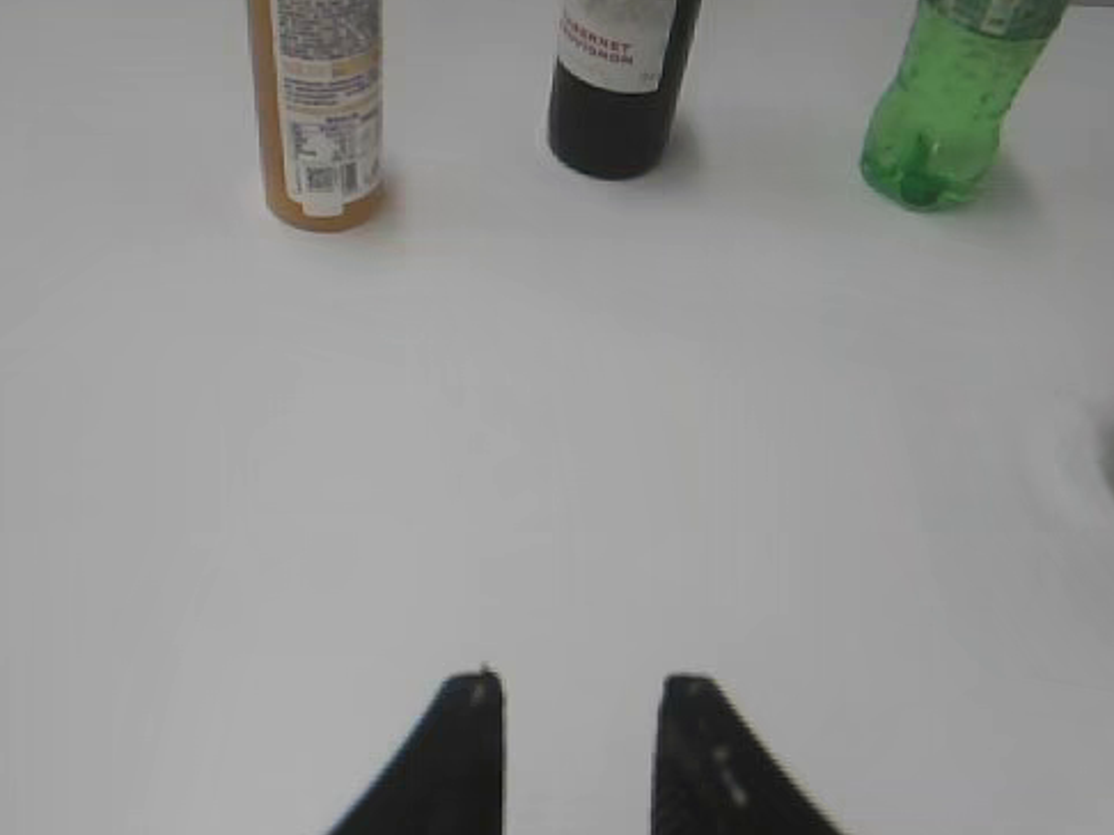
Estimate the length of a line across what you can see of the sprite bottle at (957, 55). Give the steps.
Physical size ≈ 5.3 cm
Edges: (911, 34), (1021, 86)
Size in pixels = √((1021 − 911)² + (86 − 34)²) = 122 px
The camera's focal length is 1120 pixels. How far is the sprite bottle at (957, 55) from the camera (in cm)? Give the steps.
Distance = focal length × physical size / size in pixels = 1120 × 5.3 / 122 = 48.7 cm
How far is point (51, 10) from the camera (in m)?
0.557
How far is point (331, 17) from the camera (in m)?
0.405
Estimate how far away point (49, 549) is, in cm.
36.4
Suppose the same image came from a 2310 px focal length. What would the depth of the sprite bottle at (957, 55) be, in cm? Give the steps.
Distance = focal length × physical size / size in pixels = 2310 × 5.3 / 122 = 100.4 cm
